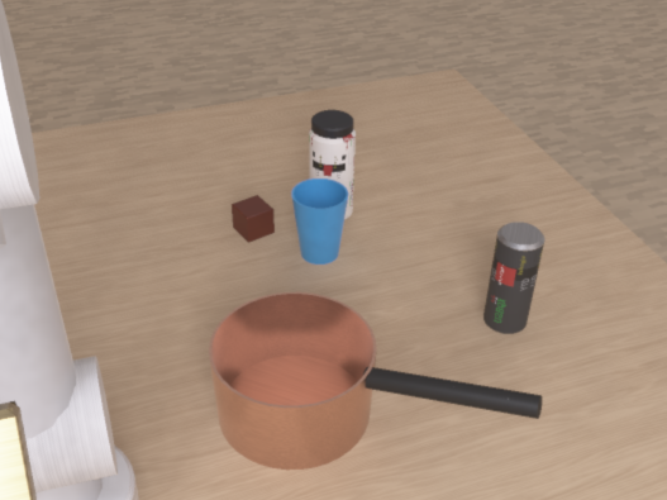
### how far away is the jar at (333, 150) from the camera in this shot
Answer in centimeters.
111.2

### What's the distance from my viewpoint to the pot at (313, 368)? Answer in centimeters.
95.2

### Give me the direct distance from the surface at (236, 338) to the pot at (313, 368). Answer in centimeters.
10.0

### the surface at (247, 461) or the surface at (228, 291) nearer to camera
surface at (247, 461)

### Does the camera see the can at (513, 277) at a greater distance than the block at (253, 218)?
No.

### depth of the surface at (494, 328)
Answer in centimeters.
100.6

